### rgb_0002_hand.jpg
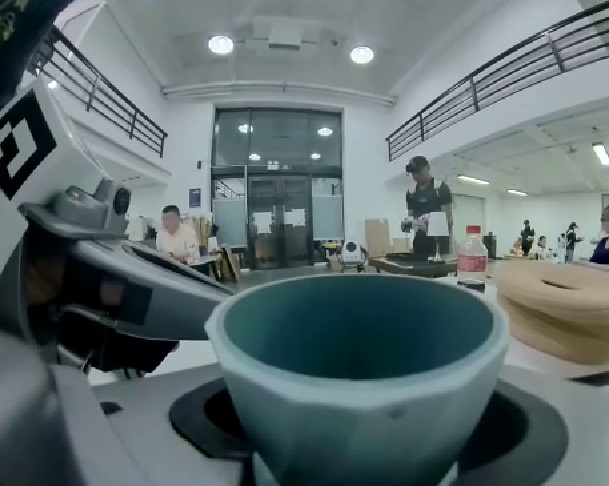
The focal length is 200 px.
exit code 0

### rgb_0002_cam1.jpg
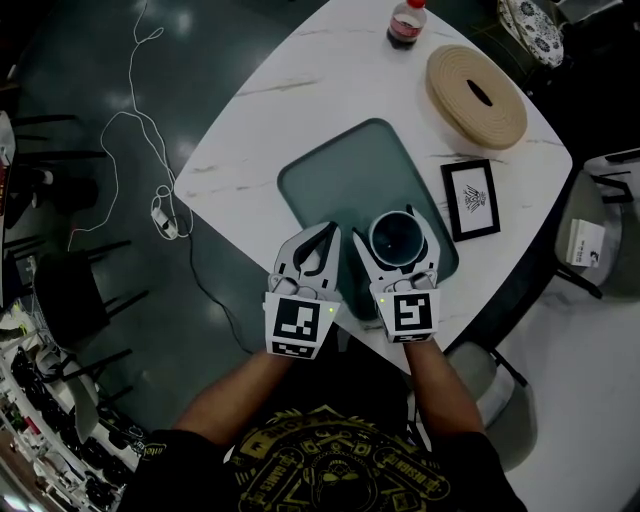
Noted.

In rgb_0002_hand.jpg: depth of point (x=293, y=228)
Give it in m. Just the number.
5.64

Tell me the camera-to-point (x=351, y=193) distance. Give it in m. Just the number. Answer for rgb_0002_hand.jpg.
5.34

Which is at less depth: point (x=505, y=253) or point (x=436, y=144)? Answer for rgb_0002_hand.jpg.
point (x=436, y=144)

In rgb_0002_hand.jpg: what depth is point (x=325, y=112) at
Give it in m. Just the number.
5.53

